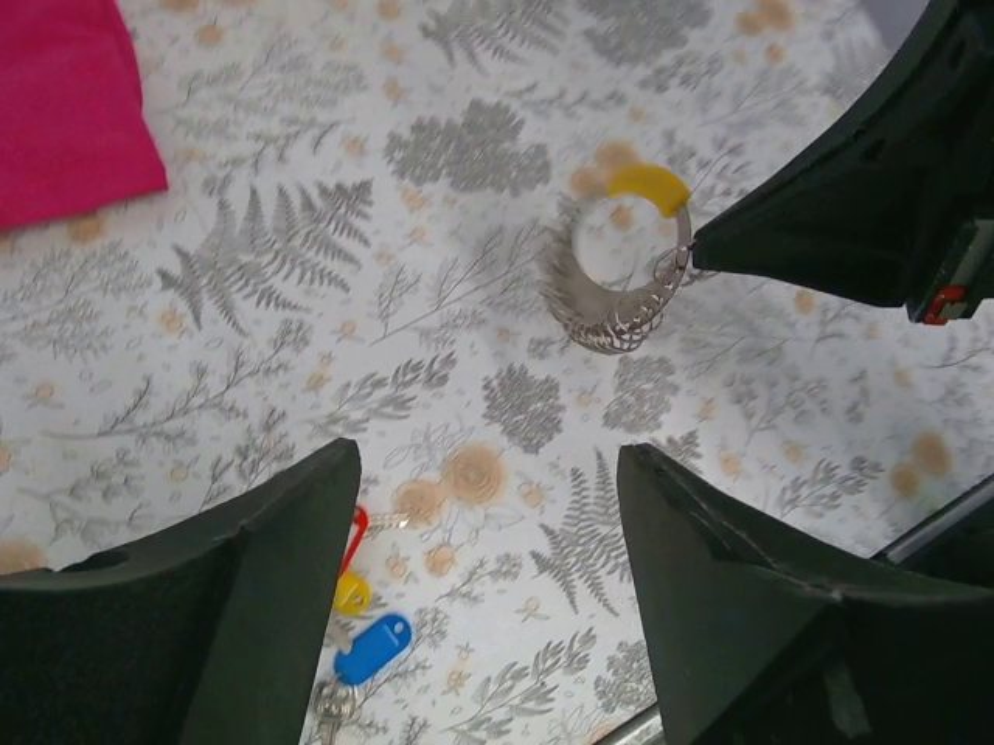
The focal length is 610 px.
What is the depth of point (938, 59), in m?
0.175
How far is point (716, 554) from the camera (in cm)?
8.6
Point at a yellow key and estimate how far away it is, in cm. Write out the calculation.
Pixel: (353, 596)
Opposite edges: (345, 613), (360, 577)
Apparent span = sqrt((360 - 345)**2 + (613 - 577)**2) = 39 px
Actual span ~ 2.2 cm
Depth = focal length * actual span / apparent span = 610 * 2.2 / 39 = 34.4 cm
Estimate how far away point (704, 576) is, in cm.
9.2
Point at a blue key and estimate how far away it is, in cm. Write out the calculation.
Pixel: (384, 640)
Opposite edges: (338, 679), (406, 621)
Apparent span = sqrt((406 - 338)**2 + (679 - 621)**2) = 89 px
Actual span ~ 4.8 cm
Depth = focal length * actual span / apparent span = 610 * 4.8 / 89 = 32.9 cm
